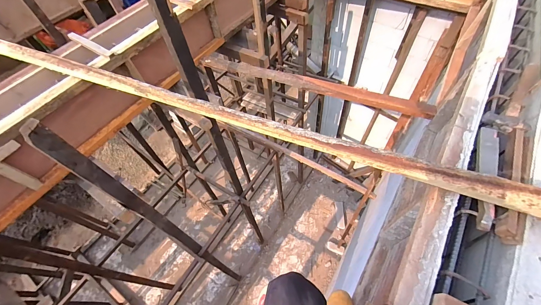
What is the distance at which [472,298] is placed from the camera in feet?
1.59

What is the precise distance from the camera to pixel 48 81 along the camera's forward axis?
100.0 centimetres

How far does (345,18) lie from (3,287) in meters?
2.95

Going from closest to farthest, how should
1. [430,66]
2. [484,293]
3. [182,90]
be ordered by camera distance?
1. [484,293]
2. [182,90]
3. [430,66]

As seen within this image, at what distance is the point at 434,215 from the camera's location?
0.56m

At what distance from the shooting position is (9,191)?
3.041ft

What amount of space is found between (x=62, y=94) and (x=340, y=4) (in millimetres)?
2390

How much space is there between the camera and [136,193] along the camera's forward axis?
1038 mm

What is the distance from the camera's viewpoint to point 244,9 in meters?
1.56

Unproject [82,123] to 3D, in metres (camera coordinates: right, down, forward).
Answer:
(-0.836, -0.128, 1.075)

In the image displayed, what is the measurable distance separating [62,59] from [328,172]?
1861 mm

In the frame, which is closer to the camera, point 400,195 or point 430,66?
point 400,195

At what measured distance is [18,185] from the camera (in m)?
0.94

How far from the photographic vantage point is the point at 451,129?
690mm

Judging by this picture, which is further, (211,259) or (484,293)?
(211,259)

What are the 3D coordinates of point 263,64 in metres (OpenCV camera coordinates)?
(-0.043, -0.571, 1.570)

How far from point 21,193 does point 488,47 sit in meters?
1.83

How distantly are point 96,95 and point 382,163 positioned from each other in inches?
47.09

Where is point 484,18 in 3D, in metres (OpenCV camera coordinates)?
(1.015, -0.635, 1.149)

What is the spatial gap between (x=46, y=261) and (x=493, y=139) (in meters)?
2.28

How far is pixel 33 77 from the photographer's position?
977 mm

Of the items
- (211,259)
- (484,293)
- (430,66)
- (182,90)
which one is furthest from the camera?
(211,259)
